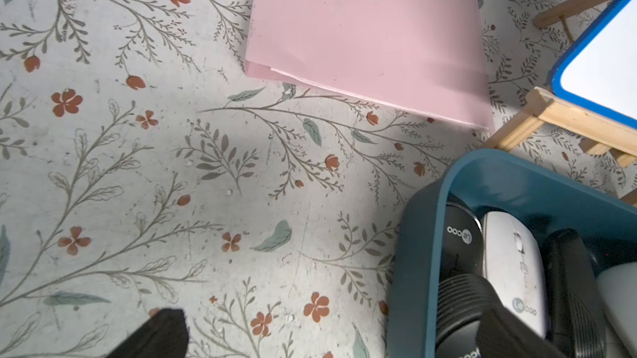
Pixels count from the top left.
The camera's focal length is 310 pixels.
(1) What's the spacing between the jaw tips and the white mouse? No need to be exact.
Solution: approx 7 in
